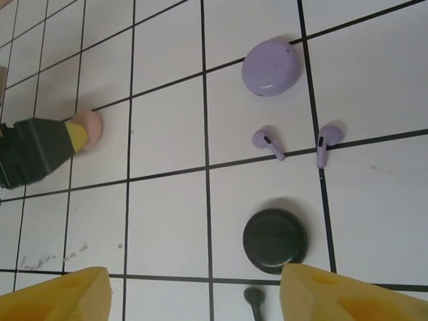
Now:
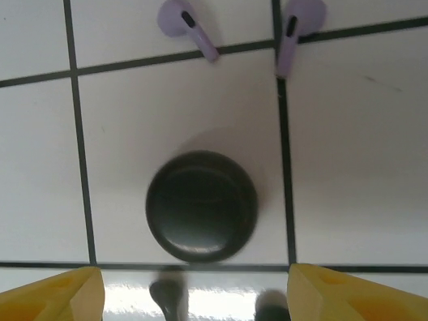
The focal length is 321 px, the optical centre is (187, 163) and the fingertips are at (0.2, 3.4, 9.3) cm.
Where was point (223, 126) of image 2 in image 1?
[288, 194]
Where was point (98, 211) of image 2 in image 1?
[216, 245]
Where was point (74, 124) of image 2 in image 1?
[205, 195]
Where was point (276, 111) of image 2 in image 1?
[319, 186]
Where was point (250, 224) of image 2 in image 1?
[302, 252]
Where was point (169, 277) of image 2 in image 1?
[257, 287]
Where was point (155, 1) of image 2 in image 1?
[251, 130]
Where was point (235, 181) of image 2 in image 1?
[293, 225]
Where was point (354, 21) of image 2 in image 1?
[360, 137]
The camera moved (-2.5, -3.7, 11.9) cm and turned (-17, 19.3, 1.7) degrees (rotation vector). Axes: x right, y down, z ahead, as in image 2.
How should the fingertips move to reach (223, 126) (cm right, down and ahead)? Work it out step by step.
In image 1: (288, 194)
Lens distortion: small
Corrected for the turn = (288, 194) rotated by (17, -19.3, -1.7) degrees = (176, 96)
Parallax in x = 176 - 223 = -47 px
Pixels from centre = 176 - 187 = -11 px
Depth = (focal length * move right - pixels from centre * move ahead) / parallax = (321 * (-2.5) - (-11) * 11.9) / (-47) = (-802.5 - (-130.9)) / (-47) = -671.6 / (-47) = 14.3 cm
Right of the camera = (x - centre x) * depth / focal length = (223 - 187) * 14.3 / 321 = 1.6 cm
Down from the camera = (y - centre y) * depth / focal length = (126 - 163) * 14.3 / 321 = -1.6 cm
Offset = (right, down, depth) - fingertips = (1.6, -1.6, 14.3) - (0.2, 3.4, 9.3) = (1.4, -5.0, 5.0) cm
Between the fingers? no
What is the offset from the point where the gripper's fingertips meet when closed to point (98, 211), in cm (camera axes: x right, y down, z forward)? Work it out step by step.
In image 1: (216, 245)
Lens distortion: small
Corrected for the turn = (216, 245) rotated by (17, -19.3, -1.7) degrees = (107, 149)
Parallax in y = 149 - 211 = -62 px
Pixels from centre = 149 - 163 = -14 px
Depth = (focal length * move down - pixels from centre * move ahead) / parallax = (321 * (-3.7) - (-14) * 11.9) / (-62) = (-1187.7 - (-166.6)) / (-62) = -1021.1 / (-62) = 16.5 cm
Right of the camera = (x - centre x) * depth / focal length = (98 - 187) * 16.5 / 321 = -4.6 cm
Down from the camera = (y - centre y) * depth / focal length = (211 - 163) * 16.5 / 321 = 2.5 cm
Offset = (right, down, depth) - fingertips = (-4.6, 2.5, 16.5) - (0.2, 3.4, 9.3) = (-4.8, -0.9, 7.2) cm
Between the fingers? no
